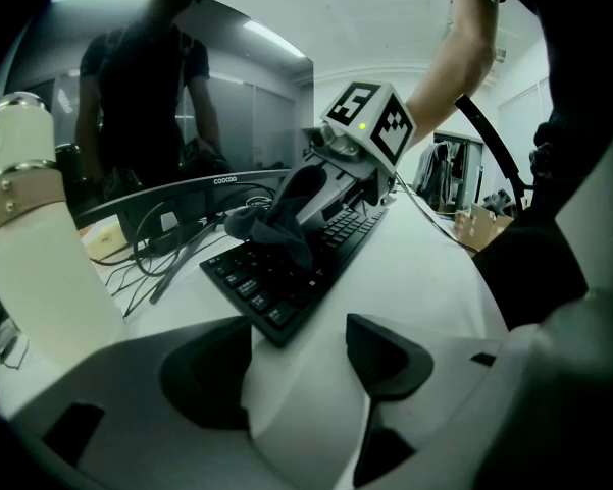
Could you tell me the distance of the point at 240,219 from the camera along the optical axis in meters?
0.156

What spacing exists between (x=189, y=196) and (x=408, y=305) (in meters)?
0.458

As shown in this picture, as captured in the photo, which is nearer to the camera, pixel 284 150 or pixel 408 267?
pixel 408 267

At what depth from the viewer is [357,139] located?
4.40 inches

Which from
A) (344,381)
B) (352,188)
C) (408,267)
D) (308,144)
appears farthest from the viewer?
(308,144)

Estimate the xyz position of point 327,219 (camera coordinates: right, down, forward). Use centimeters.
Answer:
(2.3, -2.8, 16.6)

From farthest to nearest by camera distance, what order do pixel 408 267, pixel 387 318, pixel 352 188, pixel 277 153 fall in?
pixel 277 153
pixel 408 267
pixel 352 188
pixel 387 318

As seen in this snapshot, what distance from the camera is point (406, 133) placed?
12.1cm

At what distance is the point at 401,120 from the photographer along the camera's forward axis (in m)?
0.109

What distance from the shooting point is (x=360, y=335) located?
2.96 inches

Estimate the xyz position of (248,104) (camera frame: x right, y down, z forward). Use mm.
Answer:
(-109, -270, 220)

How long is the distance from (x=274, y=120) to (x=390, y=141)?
292 millimetres

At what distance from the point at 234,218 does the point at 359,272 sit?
158 millimetres

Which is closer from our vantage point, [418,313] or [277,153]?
[418,313]

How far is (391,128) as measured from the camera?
111mm

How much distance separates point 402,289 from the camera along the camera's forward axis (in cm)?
15.1

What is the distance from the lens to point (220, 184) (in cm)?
22.3

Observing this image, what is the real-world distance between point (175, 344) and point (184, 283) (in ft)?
0.522

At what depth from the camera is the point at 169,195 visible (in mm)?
159

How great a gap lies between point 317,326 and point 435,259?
0.713ft

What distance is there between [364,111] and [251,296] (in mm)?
186

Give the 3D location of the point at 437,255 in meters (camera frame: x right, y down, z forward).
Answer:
(0.219, 0.018, 0.216)

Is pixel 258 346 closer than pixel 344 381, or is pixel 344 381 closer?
pixel 344 381
